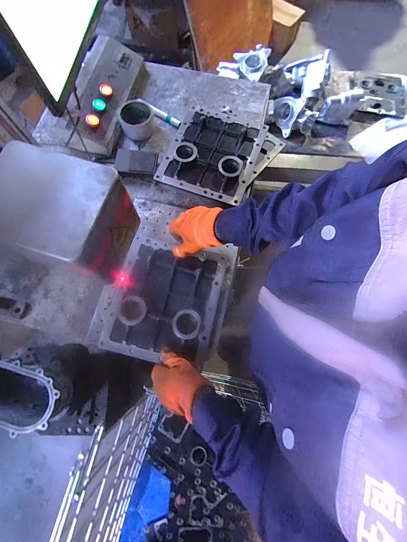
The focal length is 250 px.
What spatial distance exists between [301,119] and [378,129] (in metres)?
0.346

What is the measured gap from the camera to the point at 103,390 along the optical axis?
2.942ft

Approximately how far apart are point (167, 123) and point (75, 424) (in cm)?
100.6

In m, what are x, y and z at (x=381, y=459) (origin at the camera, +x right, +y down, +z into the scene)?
(0.104, 0.110, 0.143)

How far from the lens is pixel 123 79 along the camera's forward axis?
2.176ft

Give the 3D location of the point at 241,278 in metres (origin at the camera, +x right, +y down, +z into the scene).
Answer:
(0.171, 0.035, 1.114)

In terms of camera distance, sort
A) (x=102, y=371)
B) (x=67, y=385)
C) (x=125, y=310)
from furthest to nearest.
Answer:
(x=102, y=371) → (x=67, y=385) → (x=125, y=310)

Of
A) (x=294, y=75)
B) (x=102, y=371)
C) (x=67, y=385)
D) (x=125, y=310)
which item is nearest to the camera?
(x=125, y=310)

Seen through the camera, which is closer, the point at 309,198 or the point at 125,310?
the point at 309,198

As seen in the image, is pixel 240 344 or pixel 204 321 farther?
pixel 240 344

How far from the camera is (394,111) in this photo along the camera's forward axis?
0.996 meters

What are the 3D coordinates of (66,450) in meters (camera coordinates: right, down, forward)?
(-0.588, 0.771, 1.054)

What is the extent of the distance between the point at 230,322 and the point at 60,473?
94.9 centimetres

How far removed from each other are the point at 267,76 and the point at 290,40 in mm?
1459

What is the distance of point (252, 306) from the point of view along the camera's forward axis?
1.132 metres

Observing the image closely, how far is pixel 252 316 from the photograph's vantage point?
113.4 centimetres

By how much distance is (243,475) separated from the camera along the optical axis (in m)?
0.305

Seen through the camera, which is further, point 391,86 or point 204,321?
point 391,86

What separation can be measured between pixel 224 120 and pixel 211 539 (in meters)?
1.383

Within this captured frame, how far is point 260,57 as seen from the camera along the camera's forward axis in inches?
37.55

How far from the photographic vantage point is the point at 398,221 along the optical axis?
180mm

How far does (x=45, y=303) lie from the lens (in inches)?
20.60
